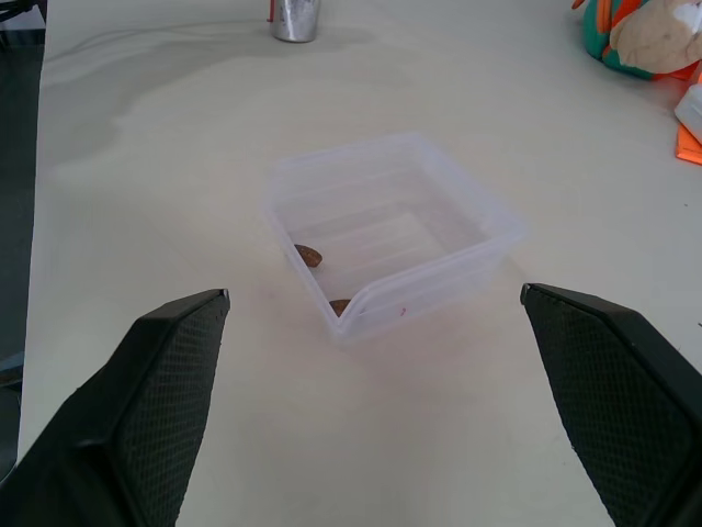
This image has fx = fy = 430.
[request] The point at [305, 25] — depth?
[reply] Close to 45.3cm.
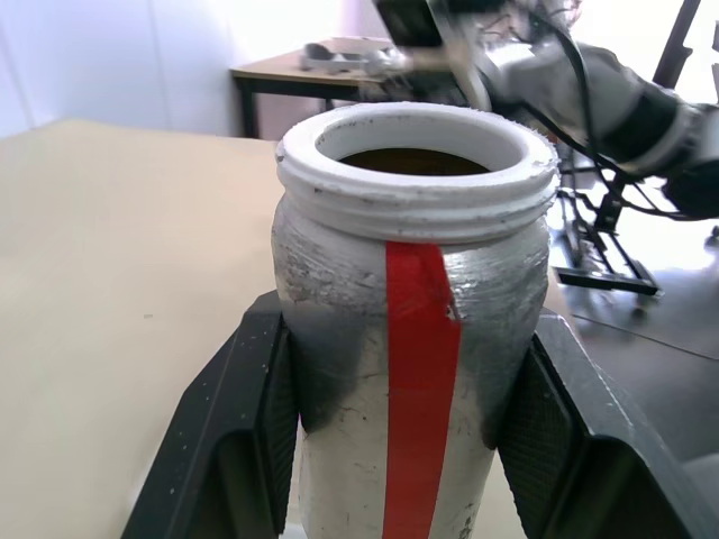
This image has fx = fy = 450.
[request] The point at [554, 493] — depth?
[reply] Close to 6.2cm.
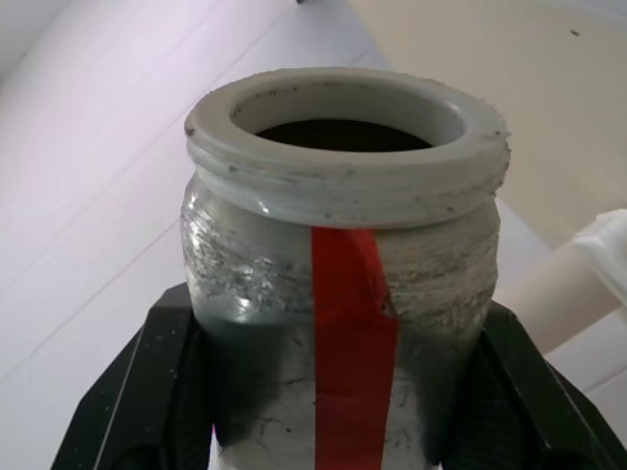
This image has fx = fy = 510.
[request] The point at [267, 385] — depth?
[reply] Close to 6.7cm.
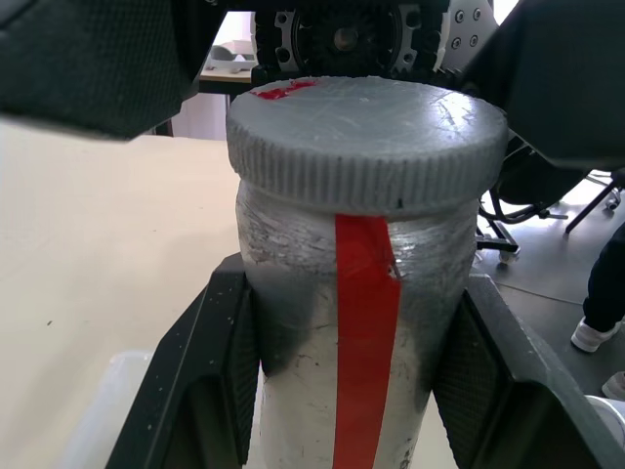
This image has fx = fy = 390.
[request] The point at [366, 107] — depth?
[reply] Close to 6.8cm.
